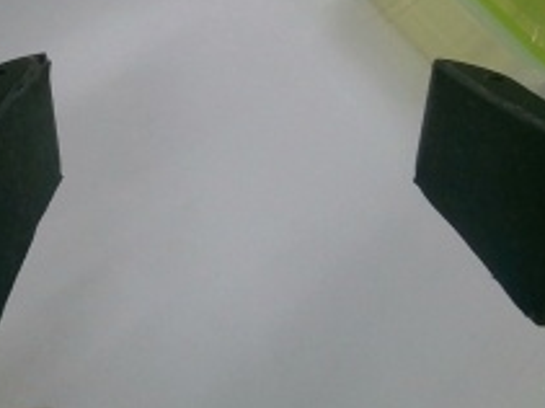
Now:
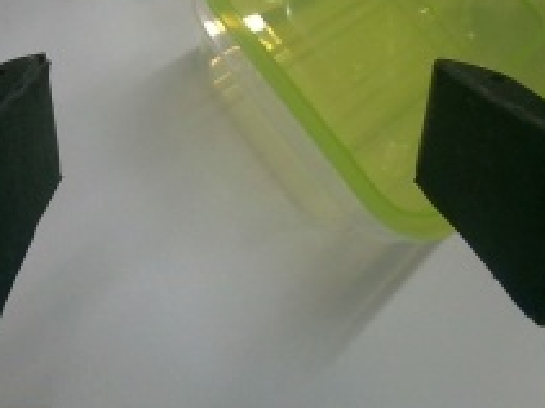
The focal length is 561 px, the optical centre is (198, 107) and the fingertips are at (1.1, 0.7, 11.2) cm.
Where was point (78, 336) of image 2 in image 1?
[85, 339]
